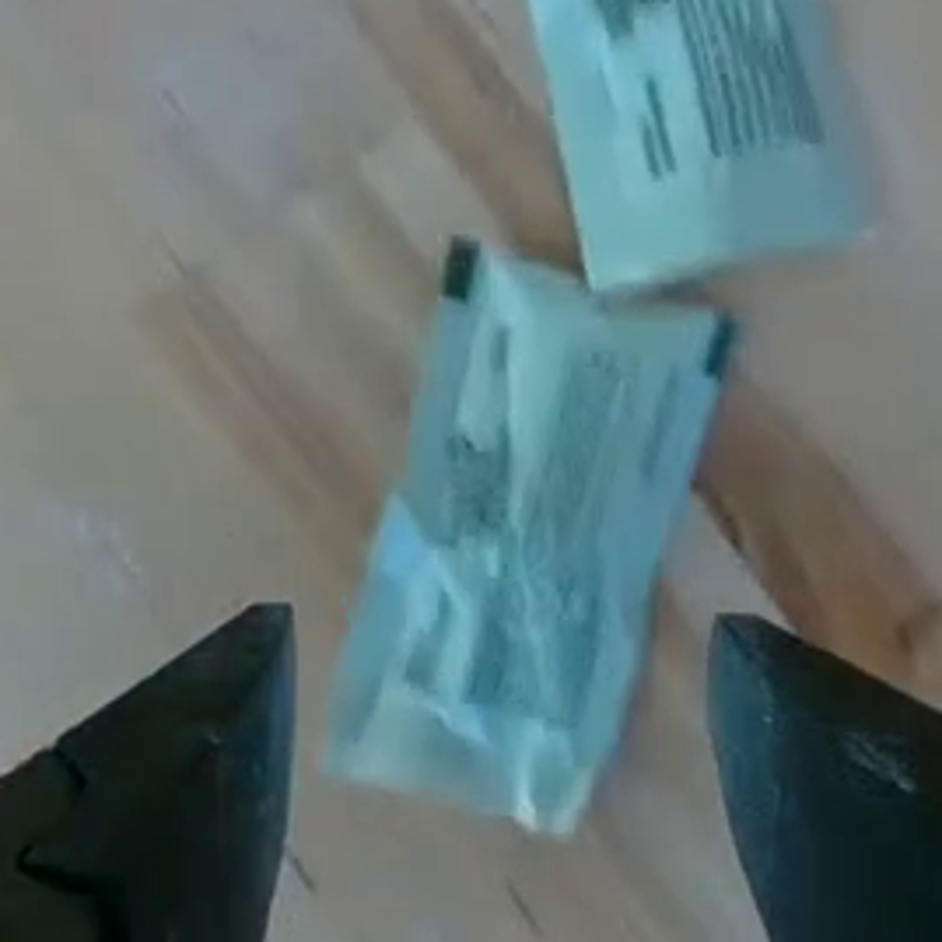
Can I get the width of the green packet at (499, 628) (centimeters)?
About 3.2 centimetres.

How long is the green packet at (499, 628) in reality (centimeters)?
About 6.0 centimetres.

